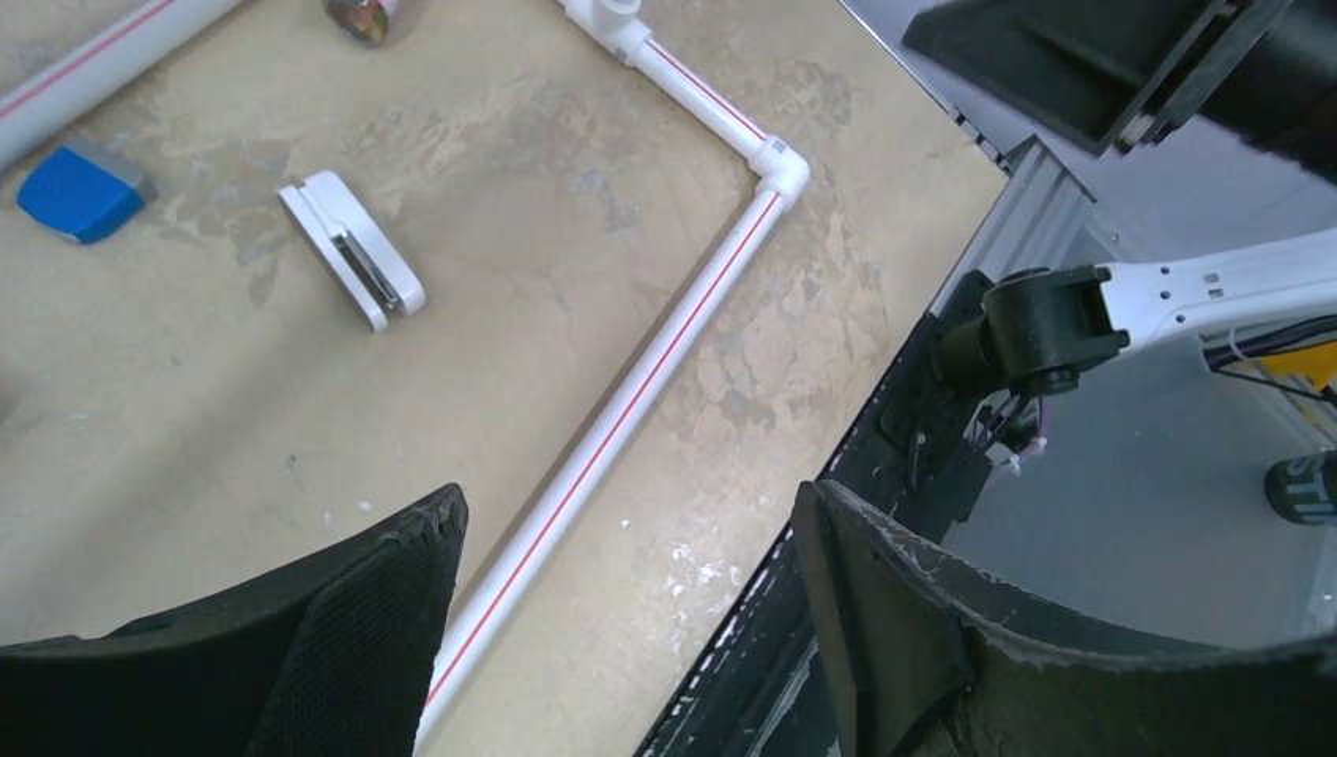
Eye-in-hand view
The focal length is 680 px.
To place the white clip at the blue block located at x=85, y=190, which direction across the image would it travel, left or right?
left
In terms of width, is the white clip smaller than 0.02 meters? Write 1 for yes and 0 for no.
0
